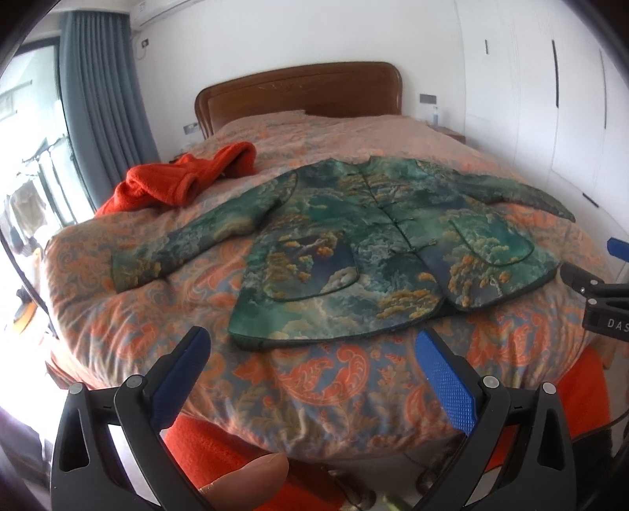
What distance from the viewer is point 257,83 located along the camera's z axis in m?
1.638

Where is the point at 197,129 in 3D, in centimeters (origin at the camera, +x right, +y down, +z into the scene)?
(-116.1, -132.6, 197.8)

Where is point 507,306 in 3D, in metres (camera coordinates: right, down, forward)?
(0.280, 0.065, 0.262)

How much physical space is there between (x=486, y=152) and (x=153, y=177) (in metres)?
2.358

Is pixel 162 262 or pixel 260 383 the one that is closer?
pixel 260 383

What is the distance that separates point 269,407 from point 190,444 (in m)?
0.119

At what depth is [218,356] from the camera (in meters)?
0.262

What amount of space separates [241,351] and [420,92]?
7.682 ft

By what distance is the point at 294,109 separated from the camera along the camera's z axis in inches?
70.36

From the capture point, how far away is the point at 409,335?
0.841ft

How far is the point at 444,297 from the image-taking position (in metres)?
0.255

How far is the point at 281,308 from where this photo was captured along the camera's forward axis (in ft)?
0.958

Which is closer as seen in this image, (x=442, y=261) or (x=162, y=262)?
(x=442, y=261)

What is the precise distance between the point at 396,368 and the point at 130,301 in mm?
399

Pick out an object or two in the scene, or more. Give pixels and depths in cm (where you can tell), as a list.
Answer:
- orange fleece garment (177, 181): 62.3 cm
- curtain (102, 98)
- green padded jacket (354, 244): 36.8 cm
- orange paisley quilt (315, 393): 23.6 cm

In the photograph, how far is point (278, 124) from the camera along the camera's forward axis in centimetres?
159.3

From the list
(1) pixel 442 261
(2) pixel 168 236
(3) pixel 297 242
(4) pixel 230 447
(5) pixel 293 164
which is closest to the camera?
(4) pixel 230 447

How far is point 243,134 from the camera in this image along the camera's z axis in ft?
4.815
